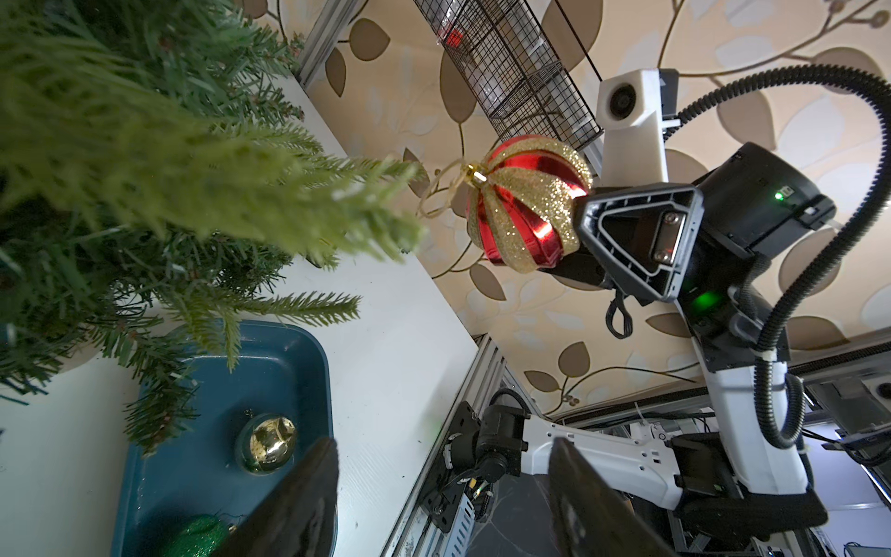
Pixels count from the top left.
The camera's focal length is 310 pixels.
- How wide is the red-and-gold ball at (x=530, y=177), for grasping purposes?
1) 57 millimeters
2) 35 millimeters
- 1)
